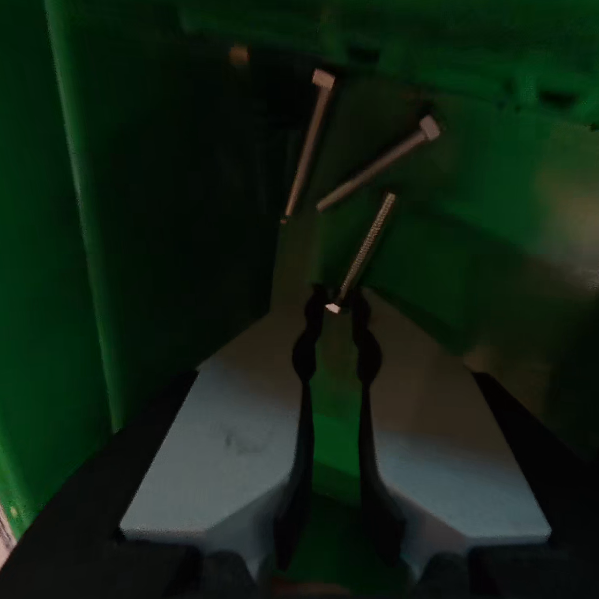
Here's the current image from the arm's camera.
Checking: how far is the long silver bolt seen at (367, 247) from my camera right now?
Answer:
I'd estimate 13.9 cm.
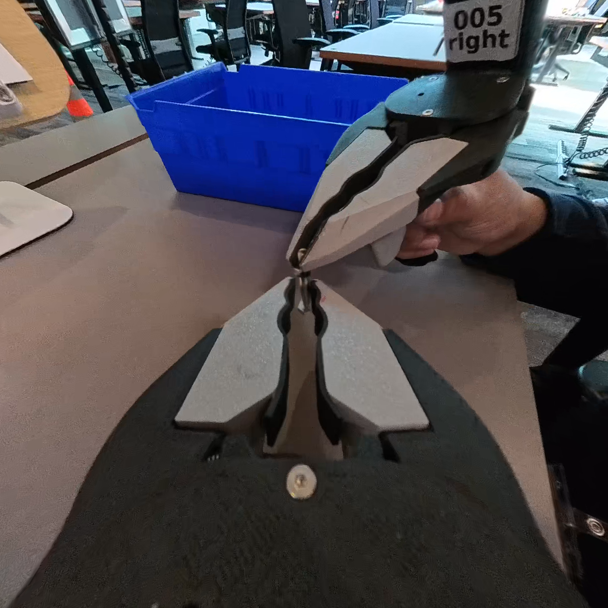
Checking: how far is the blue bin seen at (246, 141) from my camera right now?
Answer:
I'd estimate 26.1 cm.
